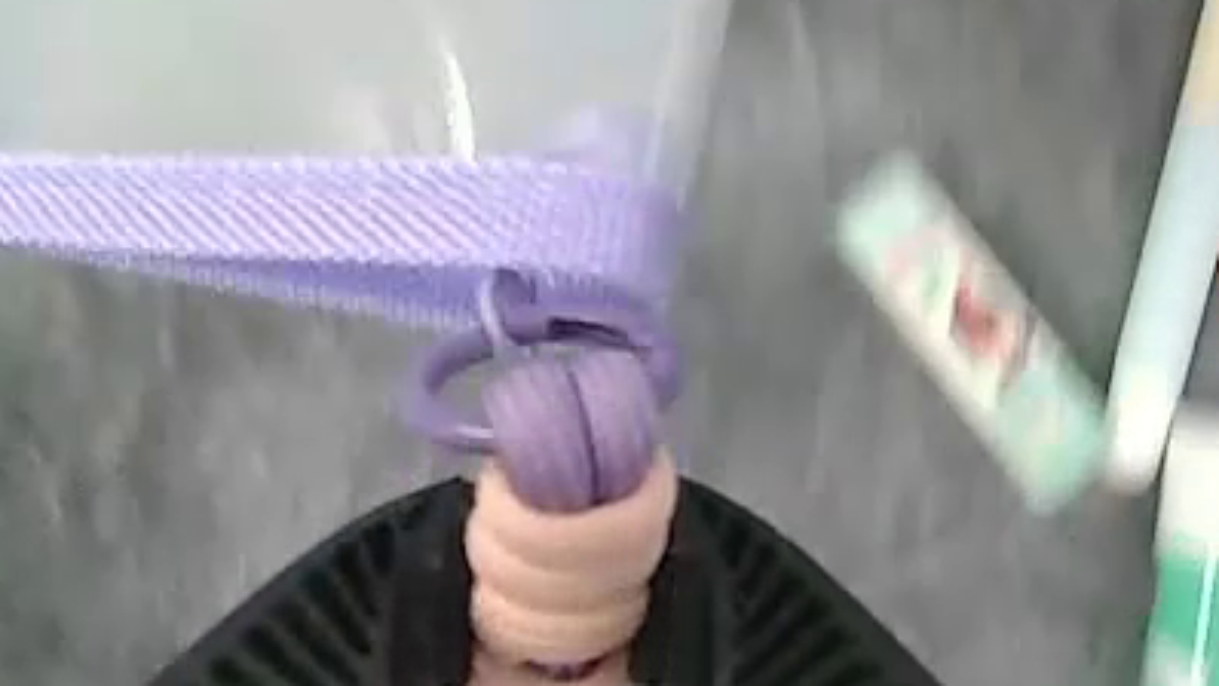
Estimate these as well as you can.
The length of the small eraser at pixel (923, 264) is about 6.9 centimetres.
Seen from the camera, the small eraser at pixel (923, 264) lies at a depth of 25.0 centimetres.
